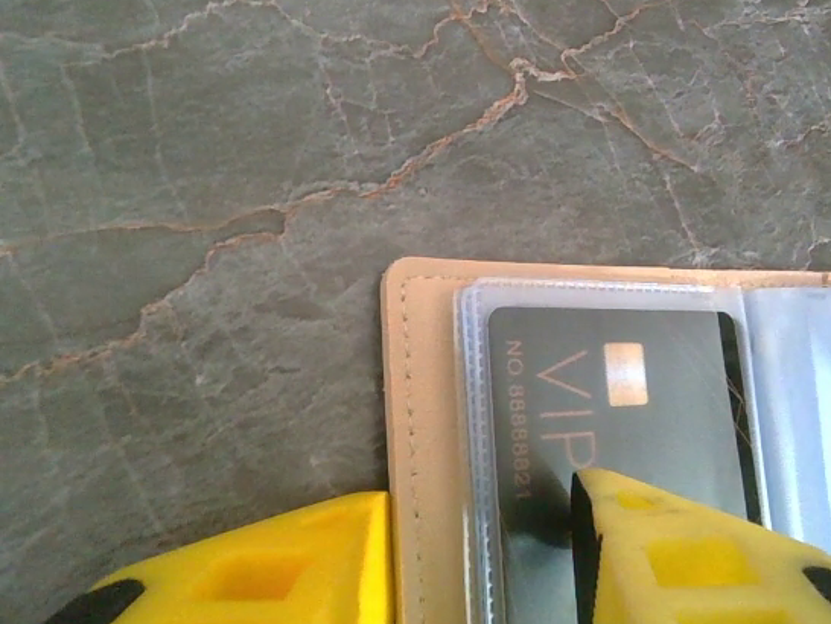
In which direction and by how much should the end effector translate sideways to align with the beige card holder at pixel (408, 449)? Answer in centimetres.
1.2 centimetres left
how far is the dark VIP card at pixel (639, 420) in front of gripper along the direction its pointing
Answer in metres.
0.014 metres
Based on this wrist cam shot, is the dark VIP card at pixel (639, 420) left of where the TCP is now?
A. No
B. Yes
A. No
